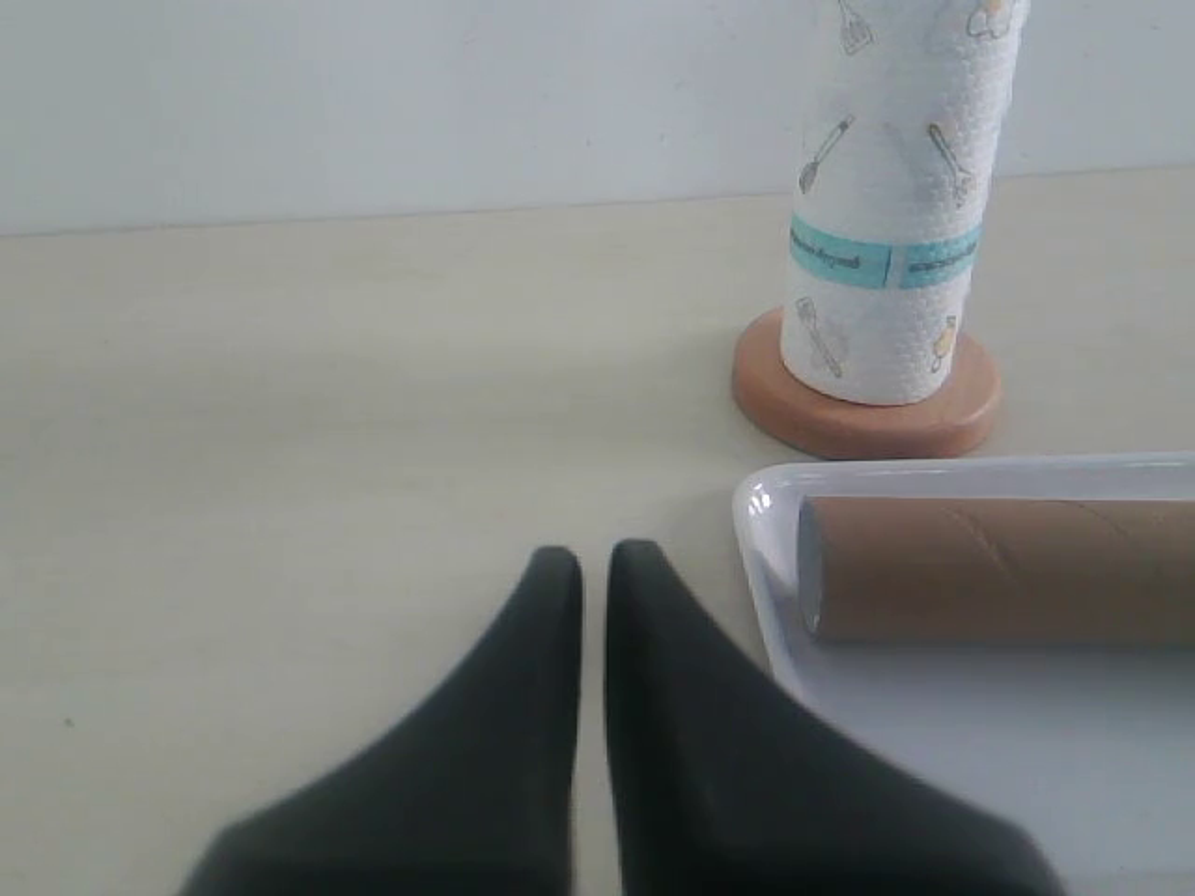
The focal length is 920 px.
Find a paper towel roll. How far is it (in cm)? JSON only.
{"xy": [910, 79], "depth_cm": 33.4}
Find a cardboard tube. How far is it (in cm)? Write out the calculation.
Location: (927, 570)
Endpoints: (995, 642), (997, 499)
Span in pixels = √((997 − 995)² + (642 − 499)²) = 143 px
Real span ≈ 4.9 cm
Depth = focal length × real span ÷ span in pixels = 920 × 4.9 ÷ 143 = 31.5 cm
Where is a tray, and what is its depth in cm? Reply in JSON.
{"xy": [1072, 742], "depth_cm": 30.1}
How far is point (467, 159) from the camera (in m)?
0.650
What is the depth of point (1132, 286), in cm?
55.9
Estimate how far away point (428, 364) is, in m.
0.499
